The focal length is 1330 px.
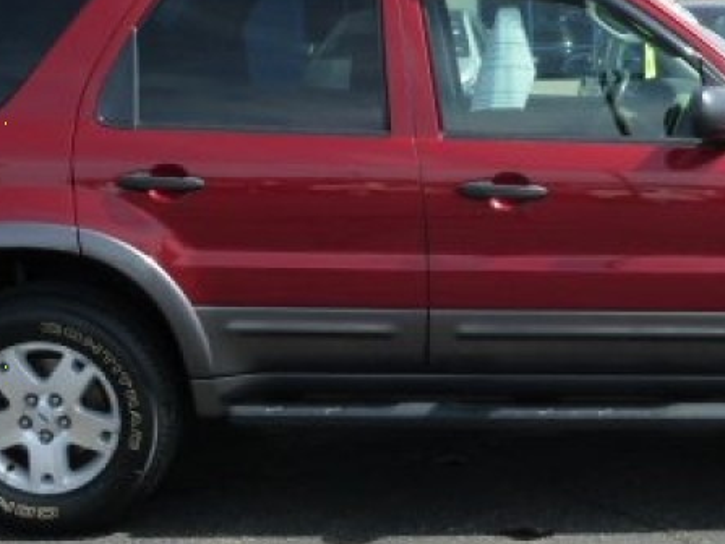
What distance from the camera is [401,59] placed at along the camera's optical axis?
4.12 metres

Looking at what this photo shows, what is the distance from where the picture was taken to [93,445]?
4298mm

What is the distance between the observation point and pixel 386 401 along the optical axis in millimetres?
4240

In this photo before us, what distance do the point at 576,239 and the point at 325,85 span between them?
92 cm

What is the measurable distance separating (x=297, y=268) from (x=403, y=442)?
1284mm

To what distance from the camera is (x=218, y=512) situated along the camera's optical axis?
179 inches

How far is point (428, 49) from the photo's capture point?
4.13 metres

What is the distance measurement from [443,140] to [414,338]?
0.62 meters

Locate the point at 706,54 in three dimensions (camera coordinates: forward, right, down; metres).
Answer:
(4.01, 1.07, -0.67)

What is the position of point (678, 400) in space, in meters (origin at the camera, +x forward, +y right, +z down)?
(4.14, 1.00, 0.40)

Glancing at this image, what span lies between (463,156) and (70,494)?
5.32ft

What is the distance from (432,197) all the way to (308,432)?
1621 mm

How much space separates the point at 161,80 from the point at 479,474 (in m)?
1.78

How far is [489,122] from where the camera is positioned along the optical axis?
13.4 feet

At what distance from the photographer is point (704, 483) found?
461 cm

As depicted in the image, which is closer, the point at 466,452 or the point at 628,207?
the point at 628,207

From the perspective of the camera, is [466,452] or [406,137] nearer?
[406,137]

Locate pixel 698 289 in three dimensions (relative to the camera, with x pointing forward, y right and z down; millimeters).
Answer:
(3998, 1027, 57)

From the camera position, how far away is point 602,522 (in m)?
4.30

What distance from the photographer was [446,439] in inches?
204
